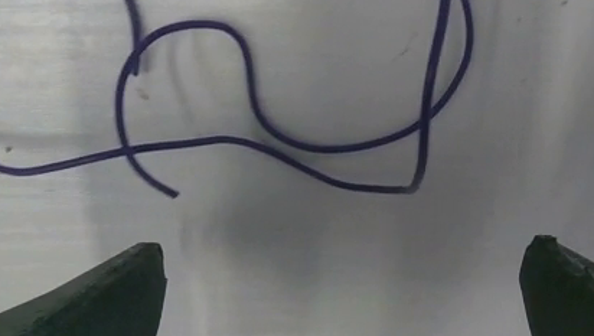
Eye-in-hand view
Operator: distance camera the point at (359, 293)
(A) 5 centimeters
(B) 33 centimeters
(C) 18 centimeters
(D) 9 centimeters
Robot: C
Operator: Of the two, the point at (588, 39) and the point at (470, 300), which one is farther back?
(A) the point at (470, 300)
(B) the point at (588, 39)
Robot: A
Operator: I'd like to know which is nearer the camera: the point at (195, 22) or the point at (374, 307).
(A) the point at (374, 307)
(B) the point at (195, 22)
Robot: B
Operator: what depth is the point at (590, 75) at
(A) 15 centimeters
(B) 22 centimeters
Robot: A
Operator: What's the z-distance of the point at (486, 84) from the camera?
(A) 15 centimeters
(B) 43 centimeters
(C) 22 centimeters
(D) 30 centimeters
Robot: A
